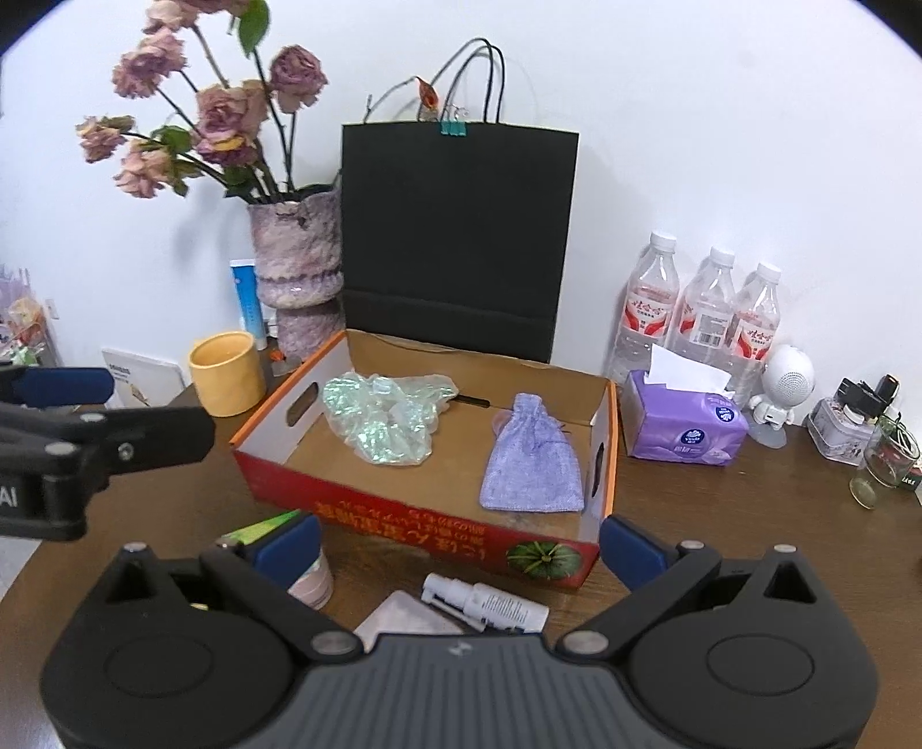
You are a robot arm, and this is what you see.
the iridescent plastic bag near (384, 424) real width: 12.1cm
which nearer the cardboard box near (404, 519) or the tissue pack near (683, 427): the cardboard box
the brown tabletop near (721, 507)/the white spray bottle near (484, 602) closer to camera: the white spray bottle
